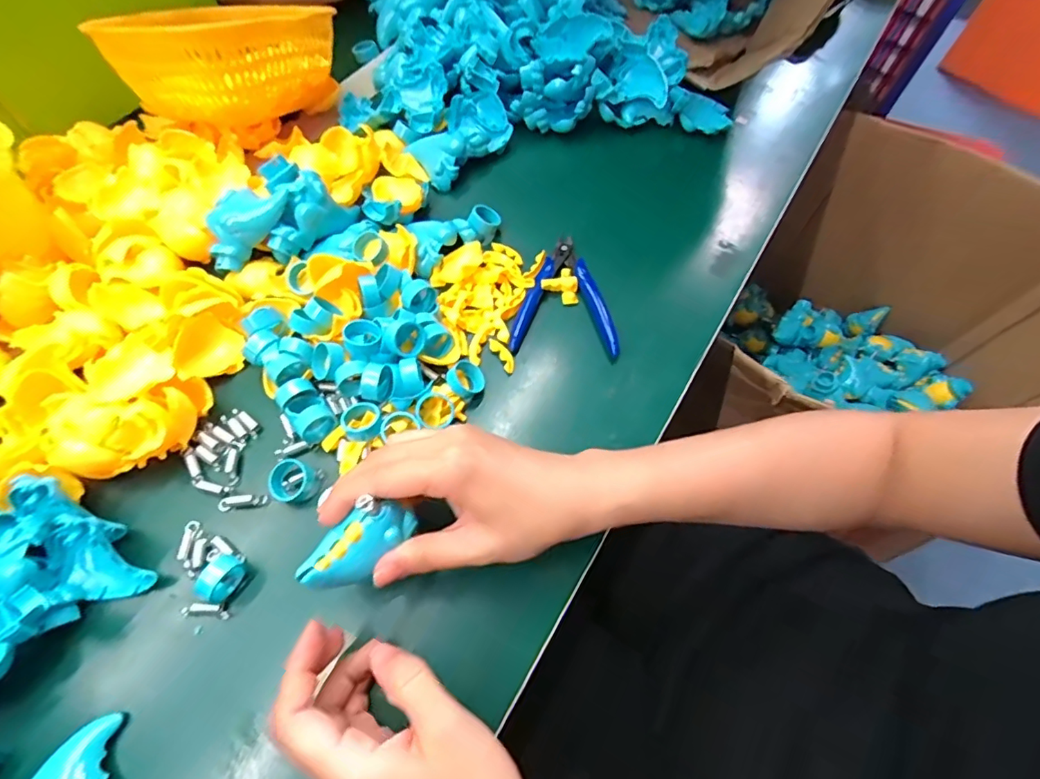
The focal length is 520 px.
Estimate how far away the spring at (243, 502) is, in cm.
32.4
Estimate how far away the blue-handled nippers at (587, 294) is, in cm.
40.3
